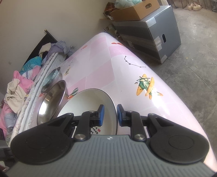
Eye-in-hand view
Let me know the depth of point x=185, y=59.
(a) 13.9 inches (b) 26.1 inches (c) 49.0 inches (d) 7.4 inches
(b)
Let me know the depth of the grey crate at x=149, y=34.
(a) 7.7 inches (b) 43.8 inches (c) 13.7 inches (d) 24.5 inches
(d)
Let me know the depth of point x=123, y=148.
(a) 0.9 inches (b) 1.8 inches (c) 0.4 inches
(b)
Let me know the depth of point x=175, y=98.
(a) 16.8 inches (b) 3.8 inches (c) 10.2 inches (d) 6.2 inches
(d)
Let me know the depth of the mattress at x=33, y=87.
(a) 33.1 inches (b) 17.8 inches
(a)
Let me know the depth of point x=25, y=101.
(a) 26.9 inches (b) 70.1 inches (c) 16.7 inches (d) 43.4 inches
(a)
